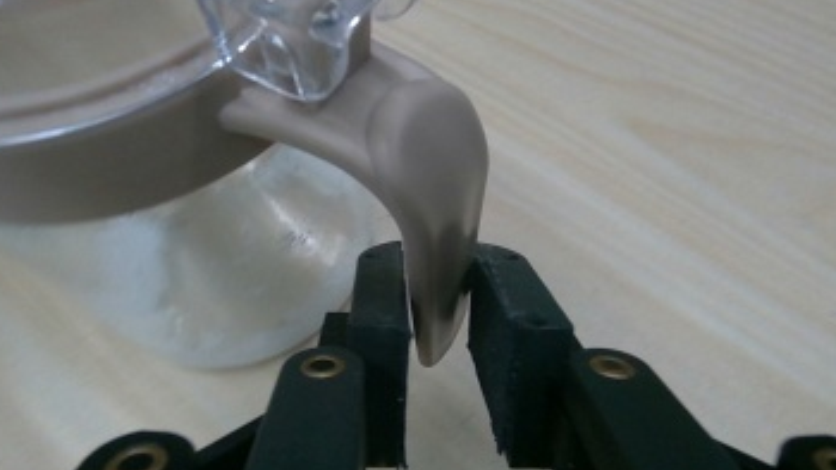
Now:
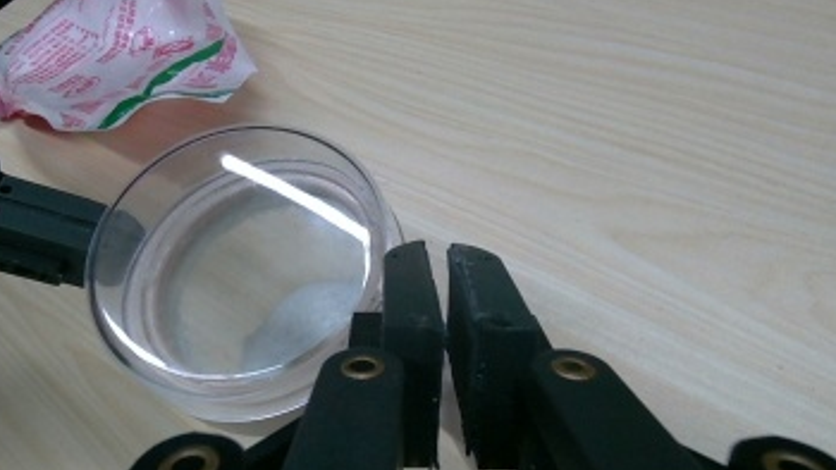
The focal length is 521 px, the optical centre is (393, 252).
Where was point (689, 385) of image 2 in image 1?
[710, 319]
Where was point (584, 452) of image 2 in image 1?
on the gripper
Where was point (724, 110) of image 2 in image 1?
[788, 7]
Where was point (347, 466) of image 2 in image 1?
on the gripper
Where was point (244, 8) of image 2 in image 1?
out of view
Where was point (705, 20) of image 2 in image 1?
out of view
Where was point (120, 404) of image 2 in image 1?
out of view
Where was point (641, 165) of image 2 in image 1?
[677, 52]
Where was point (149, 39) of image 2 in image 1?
out of view
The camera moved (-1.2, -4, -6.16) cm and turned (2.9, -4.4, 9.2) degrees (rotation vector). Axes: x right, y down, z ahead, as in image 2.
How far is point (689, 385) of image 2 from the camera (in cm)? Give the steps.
Same point in image 1: (710, 319)
Lens distortion: small
With the camera's turn undone = (710, 319) rotated by (-2.9, 4.4, -9.2) degrees = (779, 292)
Shift in y = 292 - 385 = -93 px
Pixels from centre = 292 - 252 = 40 px
Depth = (focal length * move down - pixels from centre * move ahead) / shift = (521 * (-4) - 40 * (-6.16)) / (-93) = (-2084 - (-246.4)) / (-93) = -1837.6 / (-93) = 19.8 cm
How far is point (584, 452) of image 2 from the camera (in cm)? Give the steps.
Same point in image 1: it moves with the camera, so can't triangulate
Depth ~ 5.5 cm
